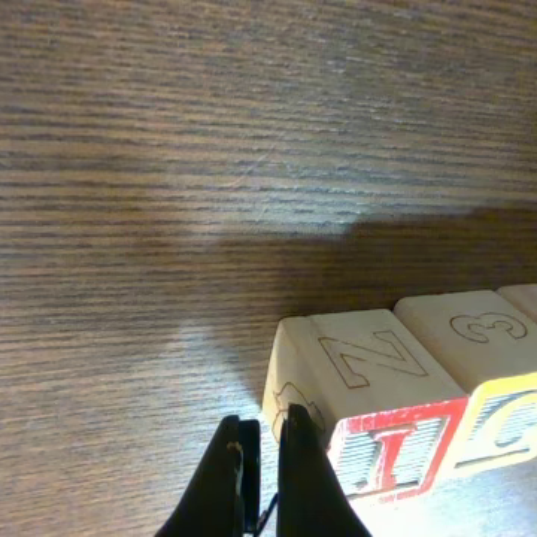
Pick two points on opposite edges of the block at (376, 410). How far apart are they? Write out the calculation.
True span: about 4.3 cm
Endpoints: (277, 327), (439, 462)
Span in pixels = sqrt((439 - 277)^2 + (462 - 327)^2) = 211 px
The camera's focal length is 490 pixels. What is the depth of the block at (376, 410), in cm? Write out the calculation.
Depth = focal length * true span / span in pixels = 490 * 4.3 / 211 = 10.0 cm
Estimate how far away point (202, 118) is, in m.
0.083
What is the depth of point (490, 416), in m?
0.097
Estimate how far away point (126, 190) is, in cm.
8.5
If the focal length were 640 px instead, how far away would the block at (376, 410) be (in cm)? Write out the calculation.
Depth = focal length * true span / span in pixels = 640 * 4.3 / 211 = 13.0 cm
